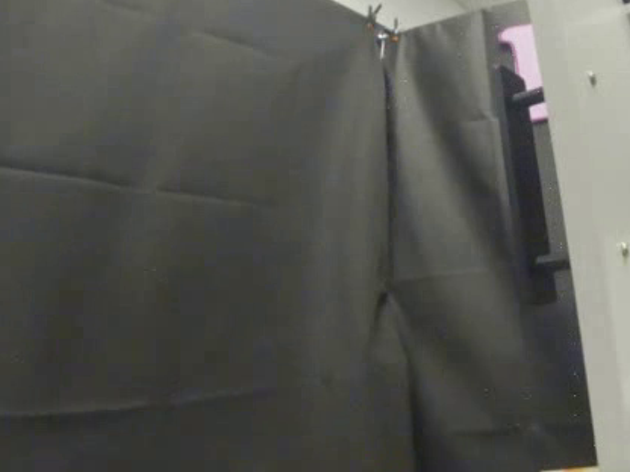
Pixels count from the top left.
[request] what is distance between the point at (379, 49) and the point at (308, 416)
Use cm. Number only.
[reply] 121.8
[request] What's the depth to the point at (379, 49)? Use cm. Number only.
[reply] 145.2
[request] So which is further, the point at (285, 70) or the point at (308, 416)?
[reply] point at (285, 70)
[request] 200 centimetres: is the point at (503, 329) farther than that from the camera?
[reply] no
